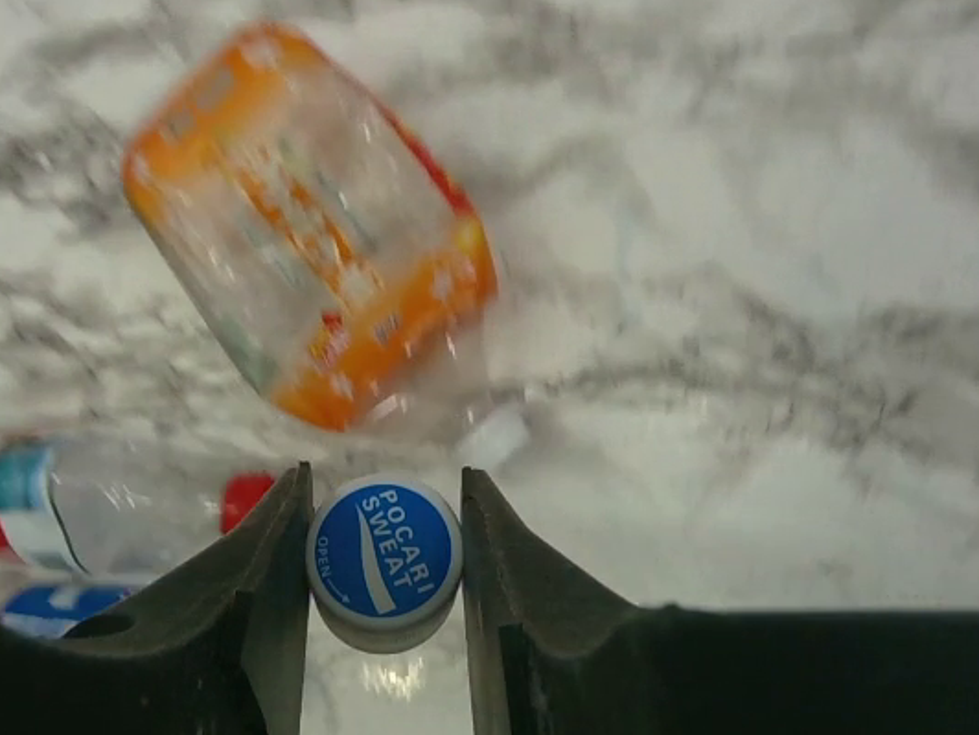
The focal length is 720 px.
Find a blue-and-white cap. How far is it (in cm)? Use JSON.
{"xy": [383, 540], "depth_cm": 12.9}
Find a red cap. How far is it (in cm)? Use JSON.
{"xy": [243, 485], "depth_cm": 30.7}
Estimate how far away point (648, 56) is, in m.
0.314
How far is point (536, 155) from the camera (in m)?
0.320
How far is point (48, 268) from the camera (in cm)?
36.9
